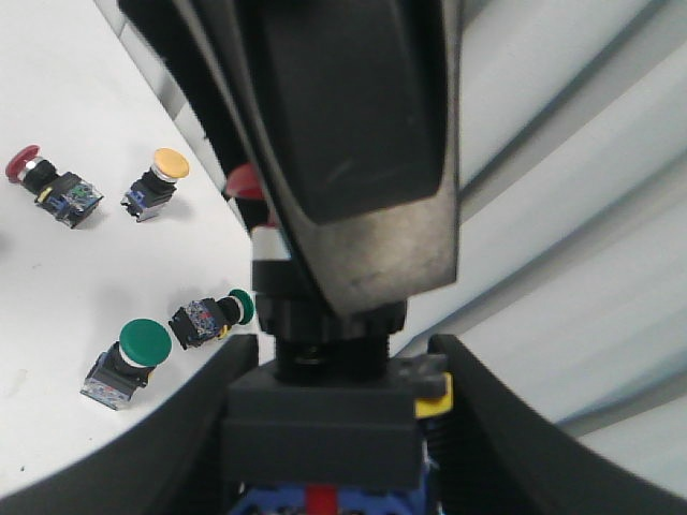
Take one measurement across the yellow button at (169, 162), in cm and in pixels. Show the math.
Actual size ≈ 3.6 cm
Edge pixels: (154, 155), (188, 172)
Size in pixels = √((188 − 154)² + (172 − 155)²) = 38 px
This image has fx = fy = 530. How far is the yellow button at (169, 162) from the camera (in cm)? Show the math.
Depth = focal length × actual size / size in pixels = 530 × 3.6 / 38 = 50.2 cm
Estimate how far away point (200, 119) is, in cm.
11.4
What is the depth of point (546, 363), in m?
0.456
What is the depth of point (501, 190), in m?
0.470
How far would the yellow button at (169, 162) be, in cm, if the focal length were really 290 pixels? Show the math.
Depth = focal length × actual size / size in pixels = 290 × 3.6 / 38 = 27.5 cm
